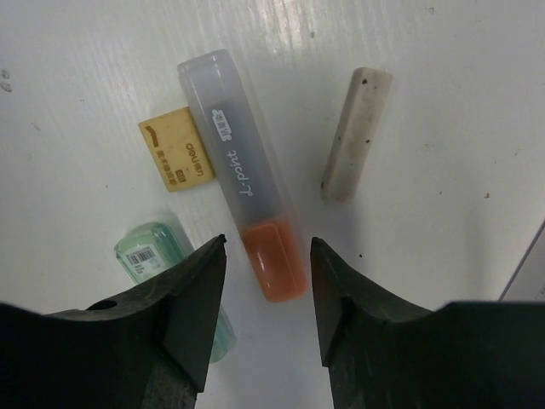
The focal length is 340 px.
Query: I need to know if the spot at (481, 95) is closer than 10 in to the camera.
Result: yes
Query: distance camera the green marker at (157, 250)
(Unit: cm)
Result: ~15.5 cm
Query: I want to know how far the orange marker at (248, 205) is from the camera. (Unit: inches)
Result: ~5.8 in
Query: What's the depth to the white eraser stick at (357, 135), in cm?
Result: ~12.9 cm
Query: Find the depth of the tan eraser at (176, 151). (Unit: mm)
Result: ~139 mm
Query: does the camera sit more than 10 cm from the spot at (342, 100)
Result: yes
